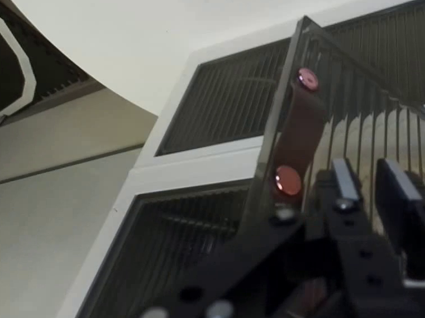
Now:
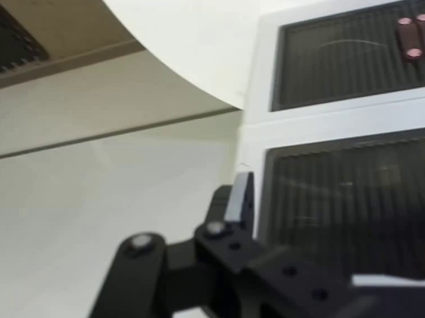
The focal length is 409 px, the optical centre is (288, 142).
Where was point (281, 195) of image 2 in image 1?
[136, 242]
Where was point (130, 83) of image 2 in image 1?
hidden
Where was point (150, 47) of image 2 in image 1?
[107, 85]
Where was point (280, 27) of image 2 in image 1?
[198, 66]
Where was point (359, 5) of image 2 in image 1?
[266, 40]
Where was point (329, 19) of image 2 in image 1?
[238, 56]
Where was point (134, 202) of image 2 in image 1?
hidden
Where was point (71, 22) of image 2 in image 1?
hidden
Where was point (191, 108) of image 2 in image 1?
hidden
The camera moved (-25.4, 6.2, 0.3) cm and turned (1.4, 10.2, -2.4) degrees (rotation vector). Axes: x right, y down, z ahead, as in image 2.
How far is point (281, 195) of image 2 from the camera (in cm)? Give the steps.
Same point in image 1: (136, 242)
Lens distortion: small
Without the rotation = (136, 242) rotated by (-1.4, -10.2, 2.4) degrees = (40, 254)
Disparity in x = 40 - 281 = -241 px
Pixels from centre = 40 - 288 = -248 px
Depth = (focal length * move right - pixels from centre * move ahead) / disparity = (409 * (-25.4) - (-248) * 0.3) / (-241) = (-10388.6 - (-74.4)) / (-241) = -10314.2 / (-241) = 42.8 cm
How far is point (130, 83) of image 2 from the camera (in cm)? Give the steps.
Same point in image 1: hidden, so can't triangulate
Depth by eye ~ 150.1 cm
